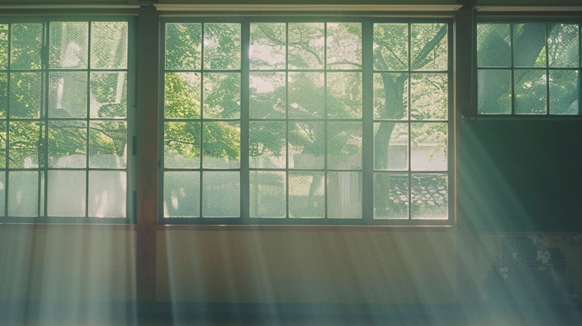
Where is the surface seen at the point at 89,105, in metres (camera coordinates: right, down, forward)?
(-1.95, -0.56, 6.48)

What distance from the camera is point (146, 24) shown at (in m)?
6.49

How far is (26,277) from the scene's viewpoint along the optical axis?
6.26m

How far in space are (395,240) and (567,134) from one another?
1.92m

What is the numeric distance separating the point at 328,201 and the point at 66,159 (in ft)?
8.39

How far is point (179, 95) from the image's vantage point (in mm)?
6597

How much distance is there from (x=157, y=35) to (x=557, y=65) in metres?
3.84

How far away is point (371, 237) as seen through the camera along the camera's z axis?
6.56 meters

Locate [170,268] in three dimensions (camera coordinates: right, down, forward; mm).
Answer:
(-1143, 1002, 6389)

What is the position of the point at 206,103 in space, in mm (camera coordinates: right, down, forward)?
(-824, -581, 6605)

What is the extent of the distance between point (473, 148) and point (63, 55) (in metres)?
4.03

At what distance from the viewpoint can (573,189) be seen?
675 cm

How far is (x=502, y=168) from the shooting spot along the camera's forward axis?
6686 mm

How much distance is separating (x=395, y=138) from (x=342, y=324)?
1868 mm

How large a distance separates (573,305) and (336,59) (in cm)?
321

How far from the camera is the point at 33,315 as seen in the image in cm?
614

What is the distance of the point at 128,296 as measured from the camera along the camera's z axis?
633 cm

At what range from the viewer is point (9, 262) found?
6259 mm
